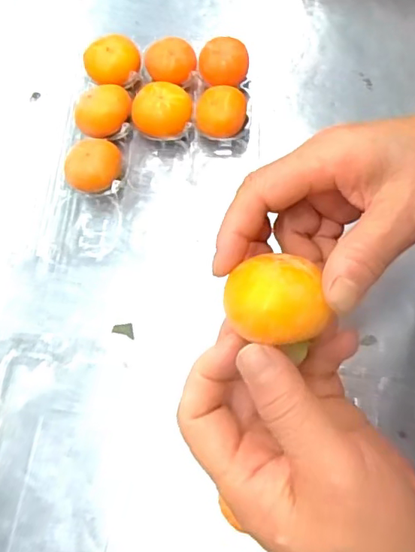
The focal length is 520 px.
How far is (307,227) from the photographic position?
0.918 ft

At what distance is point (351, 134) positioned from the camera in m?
0.231

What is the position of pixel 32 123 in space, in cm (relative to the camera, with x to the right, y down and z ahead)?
(-16.3, -14.7, 49.1)

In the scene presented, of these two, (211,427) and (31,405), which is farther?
(31,405)

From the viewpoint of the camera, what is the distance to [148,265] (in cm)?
45.9

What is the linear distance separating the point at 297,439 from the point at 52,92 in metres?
0.407

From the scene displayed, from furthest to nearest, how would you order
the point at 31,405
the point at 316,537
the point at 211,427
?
1. the point at 31,405
2. the point at 211,427
3. the point at 316,537

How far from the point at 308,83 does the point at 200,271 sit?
8.09 inches

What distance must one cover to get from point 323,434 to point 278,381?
0.086 ft

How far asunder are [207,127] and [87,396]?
9.07 inches

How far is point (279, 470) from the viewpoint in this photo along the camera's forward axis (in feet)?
0.785

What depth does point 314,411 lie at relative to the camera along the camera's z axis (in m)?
0.225

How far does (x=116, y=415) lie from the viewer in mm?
428

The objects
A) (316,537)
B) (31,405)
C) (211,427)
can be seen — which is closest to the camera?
(316,537)

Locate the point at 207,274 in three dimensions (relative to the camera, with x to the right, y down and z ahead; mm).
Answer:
(2, -6, 463)

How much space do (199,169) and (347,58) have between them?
189mm

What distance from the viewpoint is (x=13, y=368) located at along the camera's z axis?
44.2 centimetres

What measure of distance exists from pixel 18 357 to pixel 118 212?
131mm

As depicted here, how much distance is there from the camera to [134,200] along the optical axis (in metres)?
0.462

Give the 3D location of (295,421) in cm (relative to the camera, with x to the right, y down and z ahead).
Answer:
(3.7, 5.5, 22.5)

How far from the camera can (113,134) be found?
0.455 m
